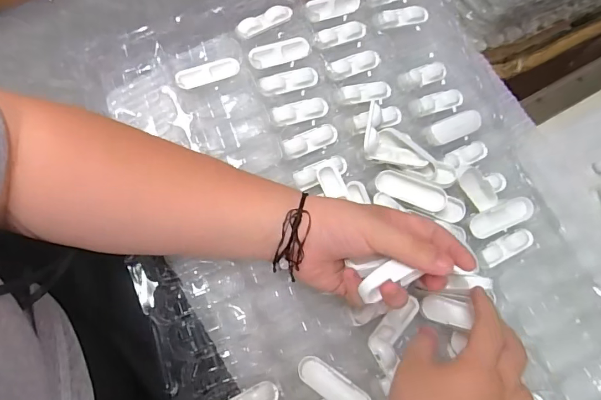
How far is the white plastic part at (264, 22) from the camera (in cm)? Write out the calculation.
Edge pixels: (236, 33), (290, 8)
True span ≈ 6.0 cm
Span in the image = √((290 - 236)² + (33 - 8)²) = 60 px
Focal length ≈ 430 px
Distance from the camera = focal length · true span / span in the image = 430 · 6.0 / 60 = 43.0 cm
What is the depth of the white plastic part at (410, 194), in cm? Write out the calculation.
Edge pixels: (376, 177), (446, 205)
True span ≈ 7.2 cm
Span in the image = √((446 - 376)² + (205 - 177)²) = 75 px
Distance from the camera = focal length · true span / span in the image = 430 · 7.2 / 75 = 41.3 cm
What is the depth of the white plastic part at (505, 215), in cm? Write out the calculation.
Edge pixels: (470, 231), (532, 202)
True span ≈ 6.7 cm
Span in the image = √((532 - 470)² + (231 - 202)²) = 68 px
Distance from the camera = focal length · true span / span in the image = 430 · 6.7 / 68 = 42.4 cm
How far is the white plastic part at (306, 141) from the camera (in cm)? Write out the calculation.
Edge pixels: (283, 151), (337, 131)
True span ≈ 5.6 cm
Span in the image = √((337 - 283)² + (151 - 131)²) = 58 px
Distance from the camera = focal length · true span / span in the image = 430 · 5.6 / 58 = 41.5 cm
